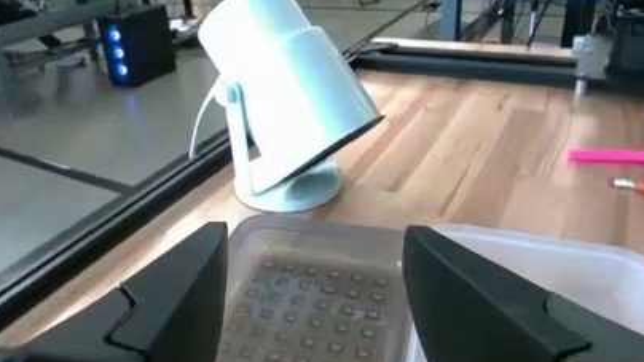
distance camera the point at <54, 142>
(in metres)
Approximately 2.962 metres.
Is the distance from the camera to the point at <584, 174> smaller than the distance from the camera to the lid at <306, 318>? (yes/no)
no
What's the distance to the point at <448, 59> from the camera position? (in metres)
The camera is 0.788 metres from the point at <448, 59>.
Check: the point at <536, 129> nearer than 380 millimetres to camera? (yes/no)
no
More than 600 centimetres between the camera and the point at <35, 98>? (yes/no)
no
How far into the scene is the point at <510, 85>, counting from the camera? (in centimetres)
Roughly 71.4 centimetres from the viewpoint.
